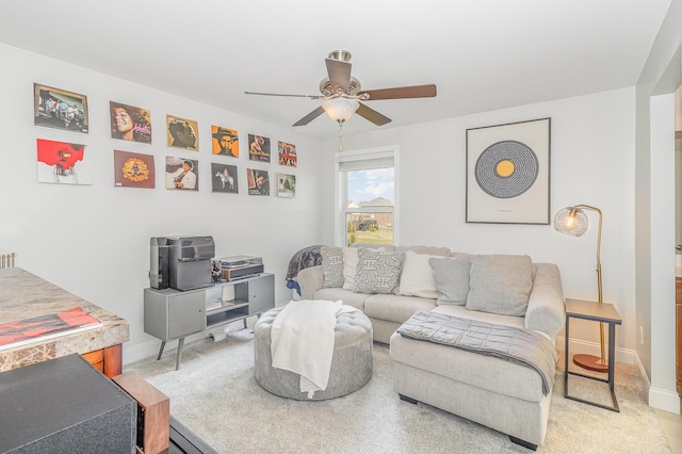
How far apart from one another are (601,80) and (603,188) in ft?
3.13

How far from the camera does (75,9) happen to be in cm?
195

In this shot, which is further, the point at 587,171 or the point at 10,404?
the point at 587,171

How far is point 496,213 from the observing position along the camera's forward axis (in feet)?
12.2

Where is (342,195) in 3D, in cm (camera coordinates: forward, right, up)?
(505, 2, 47)

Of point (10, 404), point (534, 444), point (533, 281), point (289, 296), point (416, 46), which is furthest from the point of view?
point (289, 296)

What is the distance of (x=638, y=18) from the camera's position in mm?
2018

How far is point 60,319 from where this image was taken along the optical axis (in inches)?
33.6

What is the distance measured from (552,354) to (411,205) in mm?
2423

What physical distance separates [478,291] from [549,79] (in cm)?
189

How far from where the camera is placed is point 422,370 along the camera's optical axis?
2215mm

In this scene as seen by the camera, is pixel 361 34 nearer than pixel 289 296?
Yes

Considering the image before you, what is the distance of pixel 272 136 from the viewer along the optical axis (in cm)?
429

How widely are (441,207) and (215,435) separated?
3212 mm

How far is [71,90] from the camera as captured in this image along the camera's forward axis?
264 centimetres

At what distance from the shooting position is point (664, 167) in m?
2.28

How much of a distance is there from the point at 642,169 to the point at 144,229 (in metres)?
4.20

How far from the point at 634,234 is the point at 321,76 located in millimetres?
3059

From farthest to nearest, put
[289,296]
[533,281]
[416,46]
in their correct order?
[289,296]
[533,281]
[416,46]

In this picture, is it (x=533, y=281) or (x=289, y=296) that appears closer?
(x=533, y=281)

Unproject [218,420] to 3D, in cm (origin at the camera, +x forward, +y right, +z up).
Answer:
(215, -77, -122)

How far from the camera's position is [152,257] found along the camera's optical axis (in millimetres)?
3049

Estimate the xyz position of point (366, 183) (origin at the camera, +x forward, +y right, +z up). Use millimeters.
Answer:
(4832, 356, 613)
